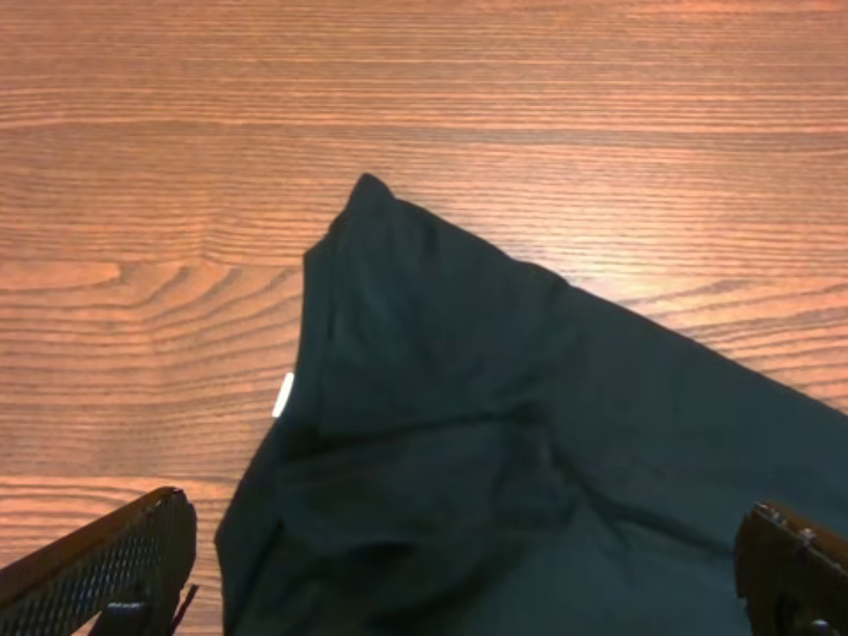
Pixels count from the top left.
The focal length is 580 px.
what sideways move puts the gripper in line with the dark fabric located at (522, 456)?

right 0.029 m

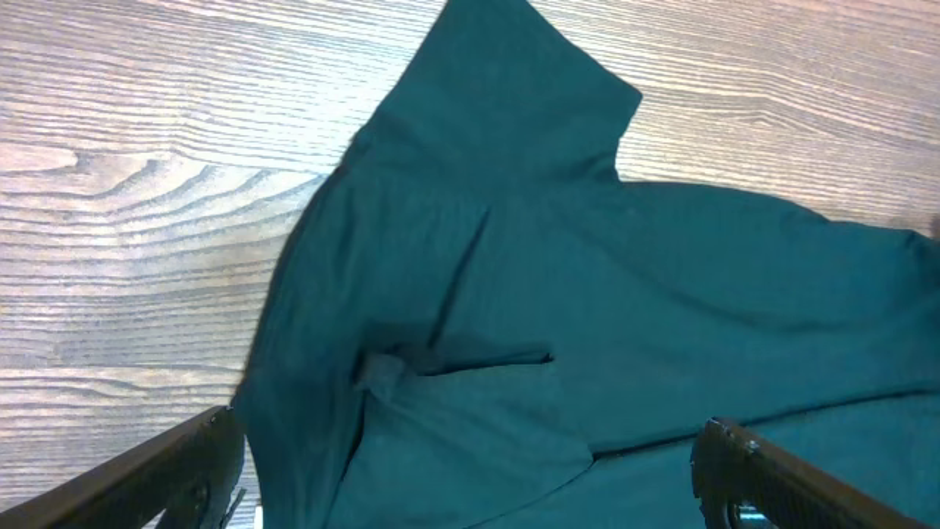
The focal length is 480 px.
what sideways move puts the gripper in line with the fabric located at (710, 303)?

right 0.194 m

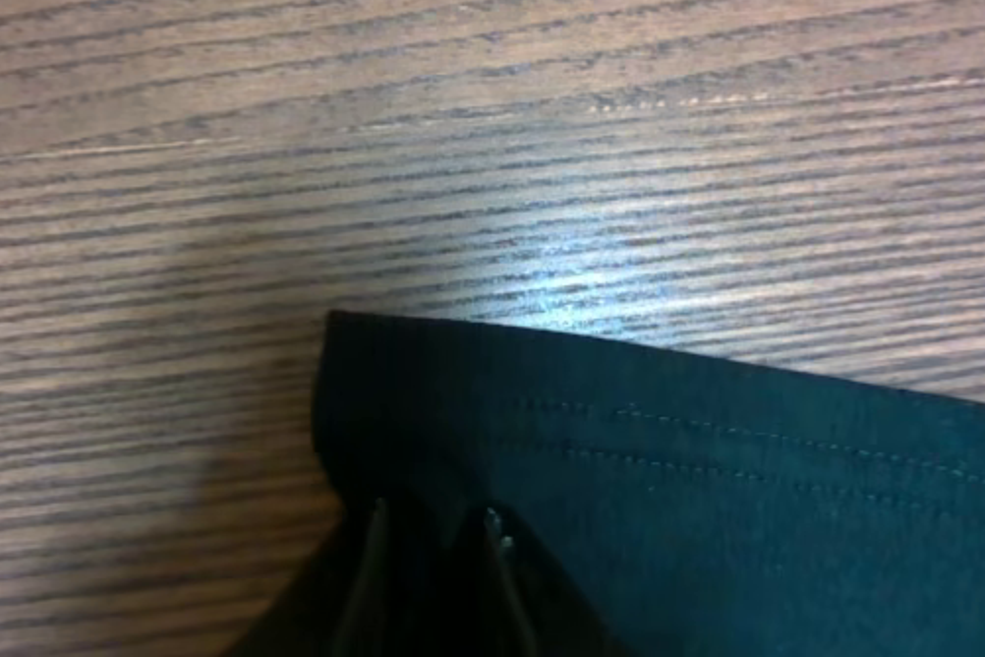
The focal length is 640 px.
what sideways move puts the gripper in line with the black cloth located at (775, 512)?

right 0.054 m

